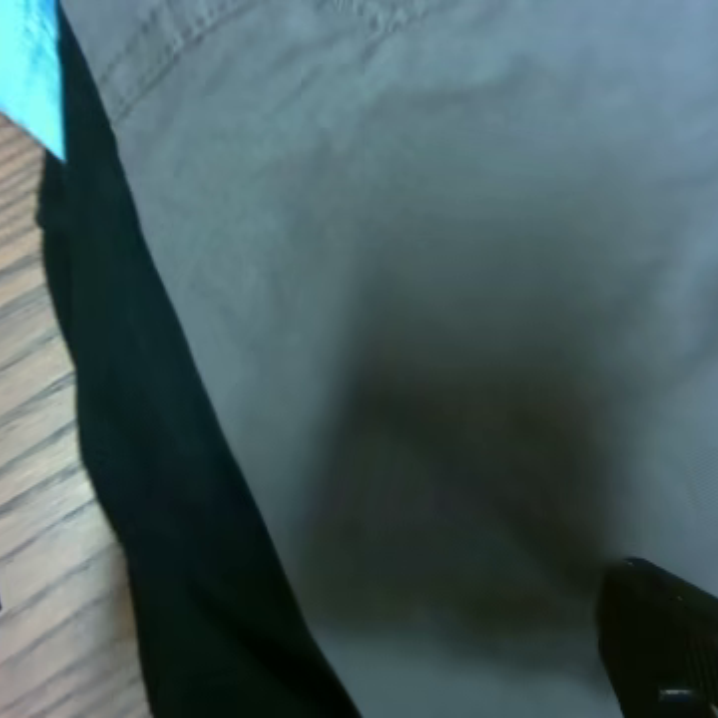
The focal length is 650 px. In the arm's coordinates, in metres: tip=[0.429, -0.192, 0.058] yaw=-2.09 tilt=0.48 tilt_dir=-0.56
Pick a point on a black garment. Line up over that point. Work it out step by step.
Black garment: at (232, 659)
Spot straight below the gripper: (291, 546)
Gap right in the picture ~ -0.012 m
Gap up in the picture ~ -0.026 m
Picture right, in the arm's axes = (cos(yaw), sin(yaw)) = (cos(-2.09), sin(-2.09)) = (-0.496, -0.868)
Picture up, in the arm's axes = (-sin(yaw), cos(yaw)) = (0.868, -0.496)
Move = gap right * picture right + gap up * picture up = -0.012 * (-0.496, -0.868) + (-0.026) * (0.868, -0.496) = (-0.017, 0.023) m
Target = tip + move = (0.429, -0.192) + (-0.017, 0.023) = (0.412, -0.169) m
Length of the move = sqrt((-0.017)**2 + 0.023**2) = 0.029 m
Lined up before moving (within 0.02 m)? 0.029 >= 0.02, so no
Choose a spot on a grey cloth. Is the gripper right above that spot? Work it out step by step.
Grey cloth: at (543, 226)
Spot straight below the gripper: (291, 546)
Gap right in the picture ~ 0.046 m
Gap up in the picture ~ 0.059 m
Picture right, in the arm's axes = (cos(yaw), sin(yaw)) = (cos(-2.09), sin(-2.09)) = (-0.496, -0.868)
Picture up, in the arm's axes = (-sin(yaw), cos(yaw)) = (0.868, -0.496)
Move = gap right * picture right + gap up * picture up = 0.046 * (-0.496, -0.868) + 0.059 * (0.868, -0.496) = (0.028, -0.069) m
Target = tip + move = (0.429, -0.192) + (0.028, -0.069) = (0.457, -0.261) m
Length of the move = sqrt(0.028**2 + (-0.069)**2) = 0.074 m
Lined up (within 0.02 m)? 0.074 >= 0.02, so no
